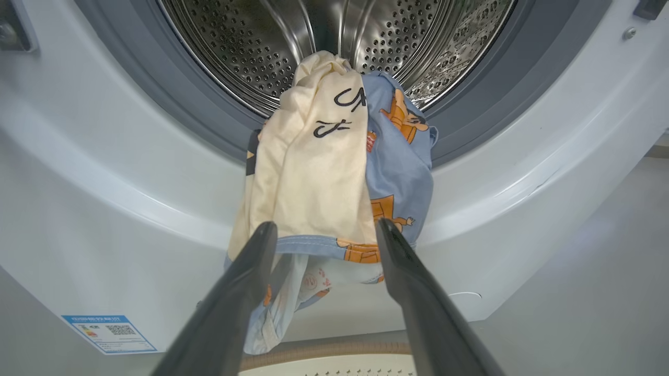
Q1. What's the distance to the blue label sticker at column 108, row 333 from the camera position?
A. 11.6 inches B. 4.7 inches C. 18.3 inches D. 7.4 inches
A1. A

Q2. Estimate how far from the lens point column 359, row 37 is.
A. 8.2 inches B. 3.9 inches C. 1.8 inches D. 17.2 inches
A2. D

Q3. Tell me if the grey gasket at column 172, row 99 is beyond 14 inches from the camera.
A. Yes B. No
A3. B

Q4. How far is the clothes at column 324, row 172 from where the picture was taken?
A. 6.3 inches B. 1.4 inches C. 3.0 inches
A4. A

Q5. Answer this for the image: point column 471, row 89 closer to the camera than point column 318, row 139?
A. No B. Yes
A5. A

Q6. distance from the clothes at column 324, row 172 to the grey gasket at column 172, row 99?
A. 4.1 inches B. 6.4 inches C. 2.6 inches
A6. A

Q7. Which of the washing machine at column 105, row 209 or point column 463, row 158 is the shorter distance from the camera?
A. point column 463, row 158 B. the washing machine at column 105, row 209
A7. B

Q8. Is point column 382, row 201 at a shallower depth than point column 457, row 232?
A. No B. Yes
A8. B

